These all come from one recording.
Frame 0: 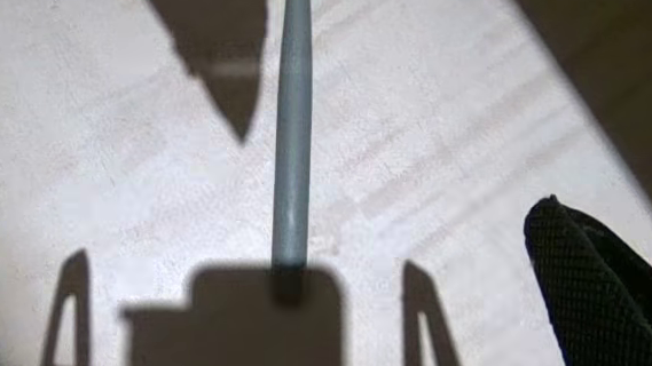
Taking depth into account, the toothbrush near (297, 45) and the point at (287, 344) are 94 mm apart.
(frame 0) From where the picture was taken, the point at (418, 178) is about 243 mm away.
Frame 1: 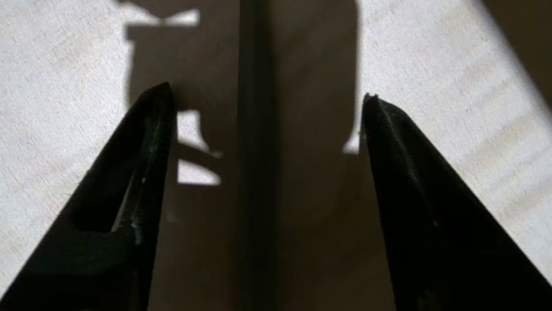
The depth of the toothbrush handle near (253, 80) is 115 mm.
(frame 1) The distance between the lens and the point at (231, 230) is 124 mm.
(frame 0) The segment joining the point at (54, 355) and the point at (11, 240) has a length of 39 mm.
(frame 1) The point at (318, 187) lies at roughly 124 mm from the camera.
